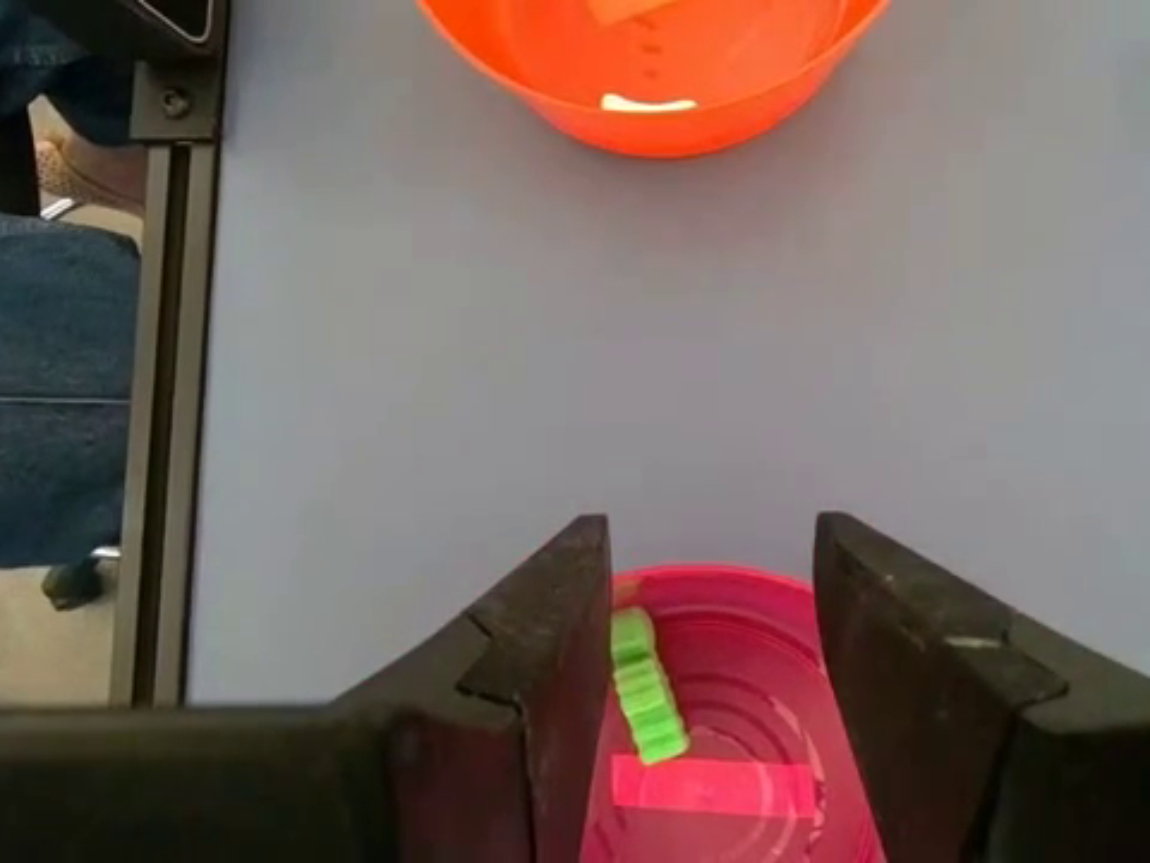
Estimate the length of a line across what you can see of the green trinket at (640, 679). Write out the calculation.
Physical size ≈ 3.3 cm
Edge pixels: (620, 612), (665, 759)
Size in the image = sqrt((665 - 620)^2 + (759 - 612)^2) = 154 px
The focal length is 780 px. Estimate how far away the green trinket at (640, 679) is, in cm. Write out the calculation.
Depth = focal length * physical size / size in the image = 780 * 3.3 / 154 = 16.7 cm
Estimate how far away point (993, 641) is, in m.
0.068
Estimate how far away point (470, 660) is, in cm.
6.7
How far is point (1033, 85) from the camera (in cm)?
19.2
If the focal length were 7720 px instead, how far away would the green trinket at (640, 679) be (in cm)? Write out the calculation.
Depth = focal length * physical size / size in the image = 7720 * 3.3 / 154 = 165.4 cm
